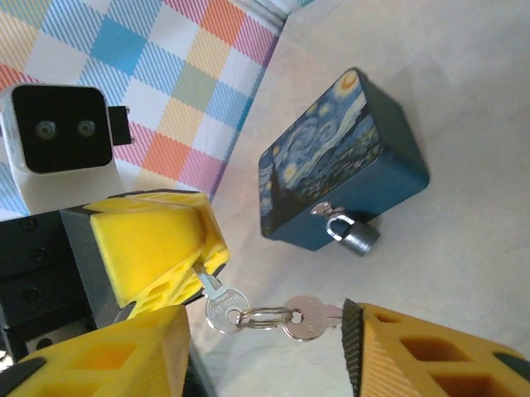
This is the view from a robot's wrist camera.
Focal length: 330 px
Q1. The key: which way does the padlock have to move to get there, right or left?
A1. left

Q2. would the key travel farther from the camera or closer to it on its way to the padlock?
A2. farther

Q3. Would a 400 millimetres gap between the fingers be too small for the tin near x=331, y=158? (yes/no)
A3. no

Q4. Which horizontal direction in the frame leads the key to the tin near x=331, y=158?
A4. right

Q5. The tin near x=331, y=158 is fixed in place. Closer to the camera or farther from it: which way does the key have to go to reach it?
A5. farther

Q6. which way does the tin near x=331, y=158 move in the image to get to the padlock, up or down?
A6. down

